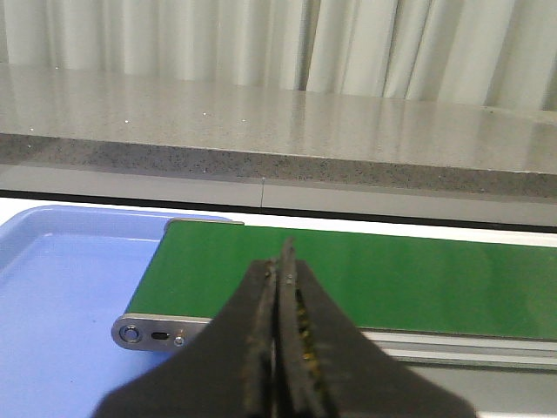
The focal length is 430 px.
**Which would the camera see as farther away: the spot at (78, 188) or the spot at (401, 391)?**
the spot at (78, 188)

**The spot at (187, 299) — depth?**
0.321 metres

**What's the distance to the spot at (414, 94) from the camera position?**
1.186 metres

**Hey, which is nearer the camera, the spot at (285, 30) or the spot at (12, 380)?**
the spot at (12, 380)

